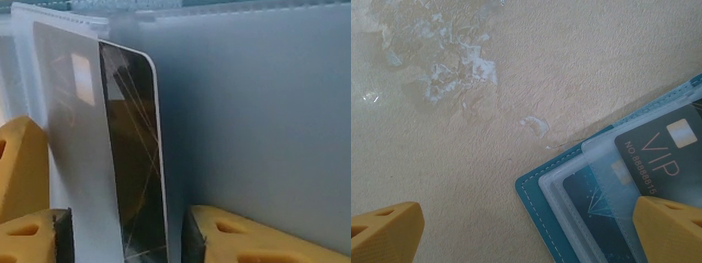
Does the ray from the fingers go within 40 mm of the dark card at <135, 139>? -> Yes
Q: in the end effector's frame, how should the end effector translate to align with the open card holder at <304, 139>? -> Right 27 mm, up 33 mm
